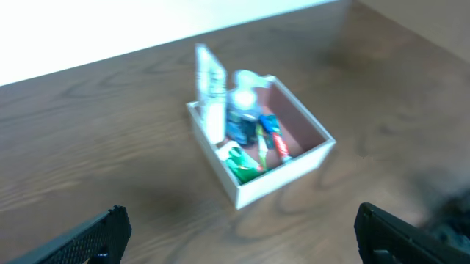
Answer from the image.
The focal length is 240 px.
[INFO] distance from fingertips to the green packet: 34 centimeters
